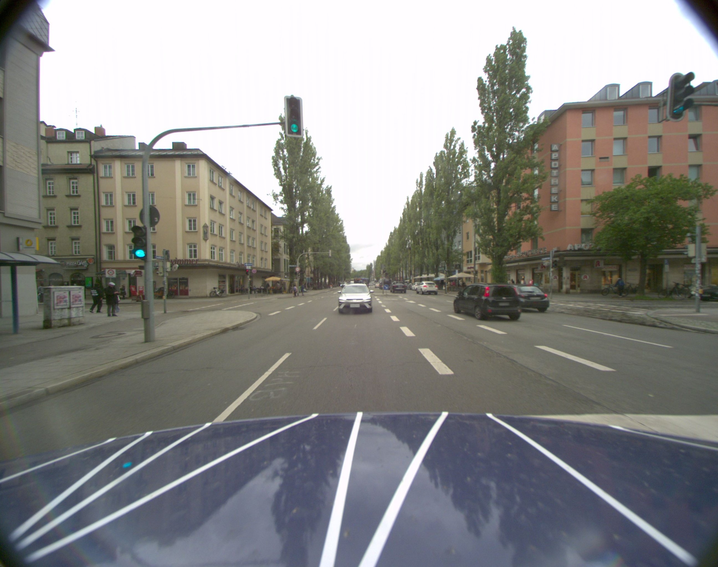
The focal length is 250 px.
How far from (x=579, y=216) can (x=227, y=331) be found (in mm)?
31982

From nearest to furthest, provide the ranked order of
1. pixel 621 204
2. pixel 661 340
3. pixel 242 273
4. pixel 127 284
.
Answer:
pixel 661 340 < pixel 621 204 < pixel 127 284 < pixel 242 273

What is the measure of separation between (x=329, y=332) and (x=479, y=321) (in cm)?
623

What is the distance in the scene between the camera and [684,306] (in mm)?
15042

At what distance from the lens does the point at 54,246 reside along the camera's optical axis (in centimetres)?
2841

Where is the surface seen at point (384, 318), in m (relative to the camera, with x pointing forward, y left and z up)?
(11.68, -1.12, -1.48)

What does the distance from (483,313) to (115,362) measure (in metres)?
11.1

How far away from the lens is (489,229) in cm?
2749

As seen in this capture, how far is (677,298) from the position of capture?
2097 centimetres

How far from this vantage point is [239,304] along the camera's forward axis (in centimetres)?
2090

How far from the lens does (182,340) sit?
766 centimetres

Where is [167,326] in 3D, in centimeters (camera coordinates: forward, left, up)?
(1057, 810, -168)

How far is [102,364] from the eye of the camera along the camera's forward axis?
216 inches

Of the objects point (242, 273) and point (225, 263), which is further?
point (242, 273)

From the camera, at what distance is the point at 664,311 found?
12.8 metres

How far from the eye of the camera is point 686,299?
19.9 meters

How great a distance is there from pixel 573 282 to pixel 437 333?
105 feet

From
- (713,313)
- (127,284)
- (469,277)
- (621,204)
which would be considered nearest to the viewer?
(713,313)

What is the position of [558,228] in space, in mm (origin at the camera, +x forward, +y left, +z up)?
(26268, -20652, 5999)

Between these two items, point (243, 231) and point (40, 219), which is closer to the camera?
point (40, 219)

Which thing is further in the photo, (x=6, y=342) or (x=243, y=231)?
(x=243, y=231)

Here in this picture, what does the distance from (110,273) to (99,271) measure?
648cm

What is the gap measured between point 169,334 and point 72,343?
2361 mm
